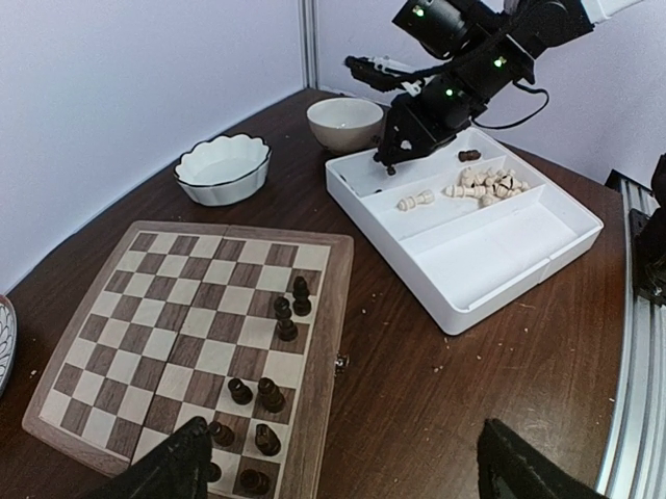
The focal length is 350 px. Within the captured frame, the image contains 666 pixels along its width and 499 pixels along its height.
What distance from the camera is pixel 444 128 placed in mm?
339

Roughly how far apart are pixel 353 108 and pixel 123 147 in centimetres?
38.7

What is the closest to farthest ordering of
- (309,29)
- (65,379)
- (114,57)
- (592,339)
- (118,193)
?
(65,379) → (592,339) → (114,57) → (118,193) → (309,29)

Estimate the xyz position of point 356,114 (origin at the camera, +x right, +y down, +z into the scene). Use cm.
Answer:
(2.3, -24.1, 54.9)

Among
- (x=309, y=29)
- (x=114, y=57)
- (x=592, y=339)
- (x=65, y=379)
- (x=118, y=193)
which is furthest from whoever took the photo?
(x=309, y=29)

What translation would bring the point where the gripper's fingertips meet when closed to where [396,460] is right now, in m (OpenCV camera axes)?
(0.042, 0.104, 0.149)

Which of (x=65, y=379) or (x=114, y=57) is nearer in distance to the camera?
(x=65, y=379)

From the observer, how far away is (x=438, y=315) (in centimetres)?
31.2

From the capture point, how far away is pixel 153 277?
337mm

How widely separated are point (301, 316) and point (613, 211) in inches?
20.17

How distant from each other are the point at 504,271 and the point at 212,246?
32.4 centimetres

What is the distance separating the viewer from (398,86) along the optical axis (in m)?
0.356

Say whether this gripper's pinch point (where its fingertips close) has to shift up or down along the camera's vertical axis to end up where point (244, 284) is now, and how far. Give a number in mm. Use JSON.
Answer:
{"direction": "up", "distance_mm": 29}

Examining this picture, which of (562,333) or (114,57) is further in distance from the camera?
(114,57)

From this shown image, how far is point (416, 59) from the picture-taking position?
2.074 feet

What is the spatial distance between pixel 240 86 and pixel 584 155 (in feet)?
2.277

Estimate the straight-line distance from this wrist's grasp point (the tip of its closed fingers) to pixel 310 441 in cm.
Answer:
16.2

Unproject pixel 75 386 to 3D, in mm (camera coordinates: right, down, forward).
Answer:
(-250, 118, 247)

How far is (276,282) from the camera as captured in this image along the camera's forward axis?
332 millimetres

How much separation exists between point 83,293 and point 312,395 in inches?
12.51

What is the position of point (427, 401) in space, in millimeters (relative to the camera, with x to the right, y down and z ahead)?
(72, 120, 274)

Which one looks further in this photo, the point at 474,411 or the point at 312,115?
the point at 312,115

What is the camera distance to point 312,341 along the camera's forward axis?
28.9 centimetres

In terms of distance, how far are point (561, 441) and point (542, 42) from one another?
34.3cm

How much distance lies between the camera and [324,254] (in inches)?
14.04

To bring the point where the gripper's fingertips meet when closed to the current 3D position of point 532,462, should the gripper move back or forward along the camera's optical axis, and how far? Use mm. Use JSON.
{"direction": "back", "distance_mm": 29}

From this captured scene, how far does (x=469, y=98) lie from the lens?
0.982ft
